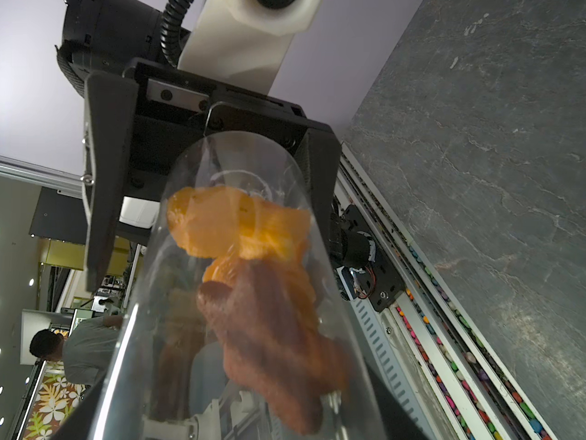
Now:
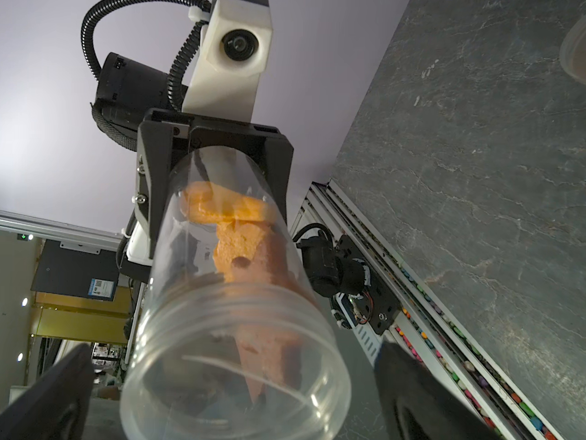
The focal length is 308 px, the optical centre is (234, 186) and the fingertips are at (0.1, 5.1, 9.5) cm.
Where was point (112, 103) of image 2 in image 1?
[85, 47]
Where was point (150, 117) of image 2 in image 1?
[133, 71]
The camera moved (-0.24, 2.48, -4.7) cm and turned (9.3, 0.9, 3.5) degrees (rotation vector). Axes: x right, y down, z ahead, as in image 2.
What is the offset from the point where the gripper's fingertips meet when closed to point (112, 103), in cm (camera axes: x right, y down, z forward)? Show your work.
Same point in image 1: (85, 47)
Lens distortion: small
With the camera's turn undone = (85, 47) rotated by (-9.3, -0.9, -3.5) degrees = (81, 112)
Parallax in x = 81 − 112 = -31 px
Pixels from centre = 81 − 234 = -153 px
Depth = (focal length × move right − pixels from centre × move ahead) / parallax = (308 × (-0.24) − (-153) × (-4.7)) / (-31) = (-73.92 − 719.1) / (-31) = -793.02 / (-31) = 25.6 cm
Right of the camera ≈ -10.1 cm
Down from the camera ≈ -6.5 cm
From the fingertips = (right, down, depth) − fingertips = (-10.1, -6.5, 25.6) − (0.1, 5.1, 9.5) = (-10.2, -11.6, 16.1) cm
Is that point where the fingertips would close? no
